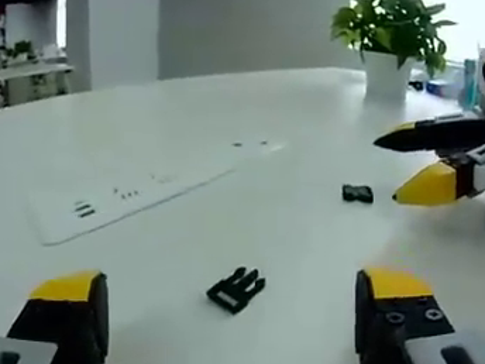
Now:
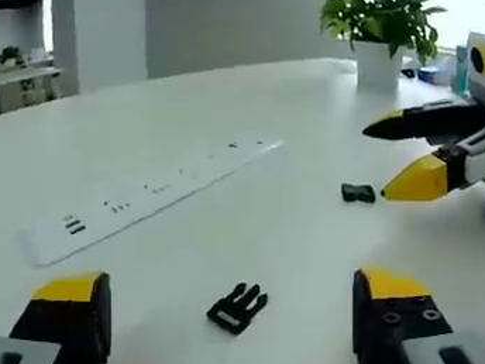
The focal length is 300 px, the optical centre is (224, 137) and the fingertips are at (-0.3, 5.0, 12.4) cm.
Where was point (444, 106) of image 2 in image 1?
[455, 120]
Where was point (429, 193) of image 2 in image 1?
[439, 199]
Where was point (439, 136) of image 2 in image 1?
[449, 148]
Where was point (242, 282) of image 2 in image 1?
[242, 266]
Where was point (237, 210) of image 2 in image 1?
[240, 203]
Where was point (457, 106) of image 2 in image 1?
[467, 120]
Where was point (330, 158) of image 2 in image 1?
[335, 161]
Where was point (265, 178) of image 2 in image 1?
[269, 176]
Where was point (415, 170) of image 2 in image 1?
[426, 175]
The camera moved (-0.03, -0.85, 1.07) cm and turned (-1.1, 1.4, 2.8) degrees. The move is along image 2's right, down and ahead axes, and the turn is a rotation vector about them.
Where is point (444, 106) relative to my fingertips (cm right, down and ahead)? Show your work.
In image 1: (455, 120)
Lens distortion: too large to triangulate
Estimated depth ≈ 21.7 cm
Right of the camera ≈ 20.0 cm
Down from the camera ≈ -2.8 cm
Offset = (right, down, depth) - fingertips = (20.0, -2.8, 21.7) - (-0.3, 5.0, 12.4) = (20.3, -7.8, 9.3) cm
Between the fingers? no
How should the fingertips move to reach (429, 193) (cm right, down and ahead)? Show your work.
In image 1: (439, 199)
Lens distortion: too large to triangulate
Estimated depth ≈ 16.3 cm
Right of the camera ≈ 13.6 cm
Down from the camera ≈ 3.8 cm
Offset = (right, down, depth) - fingertips = (13.6, 3.8, 16.3) - (-0.3, 5.0, 12.4) = (13.9, -1.2, 3.9) cm
Between the fingers? no
